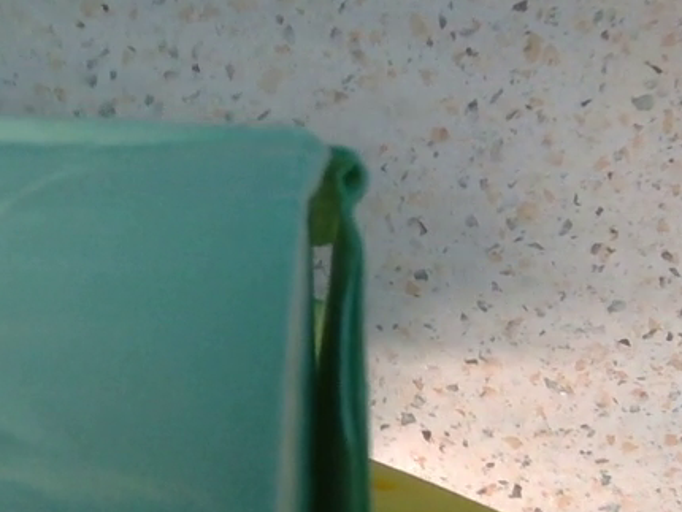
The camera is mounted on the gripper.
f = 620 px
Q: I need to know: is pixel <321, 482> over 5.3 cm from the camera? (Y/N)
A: Y
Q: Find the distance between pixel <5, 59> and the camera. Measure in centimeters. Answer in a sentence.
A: Along the camera's viewing axis, pixel <5, 59> is 12.5 cm out.
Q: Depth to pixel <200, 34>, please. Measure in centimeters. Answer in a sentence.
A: The distance from the camera to pixel <200, 34> is 12.6 cm.
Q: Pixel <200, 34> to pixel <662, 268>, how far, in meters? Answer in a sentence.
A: In the real scene, pixel <200, 34> and pixel <662, 268> are separated by 0.109 m, point to point.
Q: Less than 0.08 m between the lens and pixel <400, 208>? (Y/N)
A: N
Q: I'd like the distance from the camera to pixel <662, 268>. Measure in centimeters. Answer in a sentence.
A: Measured from the camera, pixel <662, 268> is 13.7 cm away.
